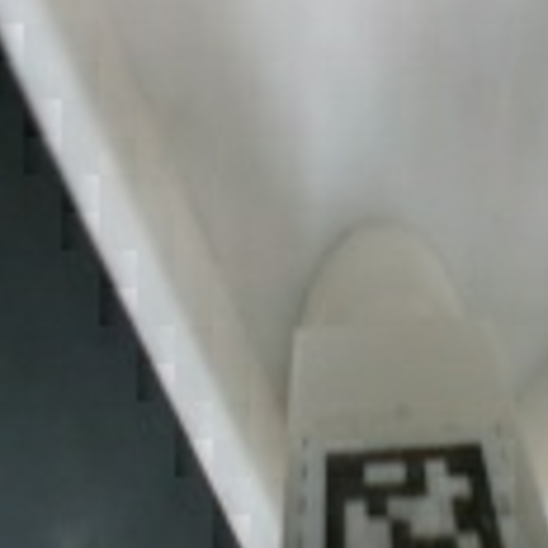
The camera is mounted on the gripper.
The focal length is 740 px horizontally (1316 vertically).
distance camera the spot at (252, 162)
Spell it out.
=> fourteen centimetres
How much is the distance from the spot at (186, 484) to the spot at (460, 129)? Spell it out.
=> seven centimetres
What distance is the spot at (35, 54) from the camera at? Spell it out.
=> eleven centimetres
What's the camera depth reading for the spot at (224, 21)? Spell it out.
=> thirteen centimetres
The spot at (337, 257) is how far from the camera? Spell it out.
=> fourteen centimetres
Estimate depth: the spot at (186, 484). Spell it out.
=> fifteen centimetres
